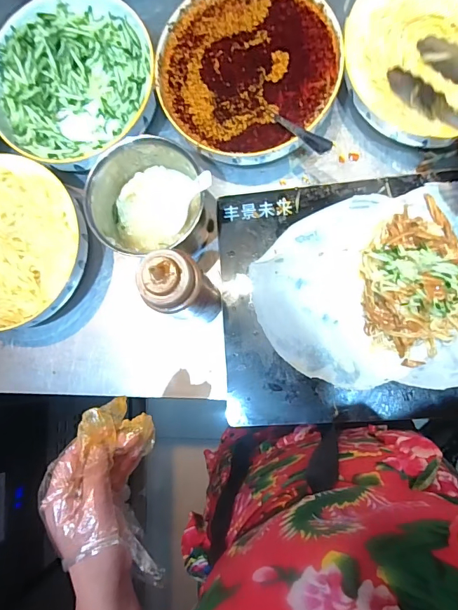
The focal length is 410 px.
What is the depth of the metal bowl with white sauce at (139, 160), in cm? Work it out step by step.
Opposite edges: (144, 135), (144, 253)
True span ≈ 14.7 cm
Span in pixels = 253 - 135 = 118 px
Depth = focal length · true span / span in pixels = 410 · 14.7 / 118 = 51.1 cm
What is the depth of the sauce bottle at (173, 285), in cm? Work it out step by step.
Opposite edges: (138, 291), (219, 291)
True span ≈ 9.0 cm
Span in pixels = 219 - 138 = 81 px
Depth = focal length · true span / span in pixels = 410 · 9.0 / 81 = 45.6 cm
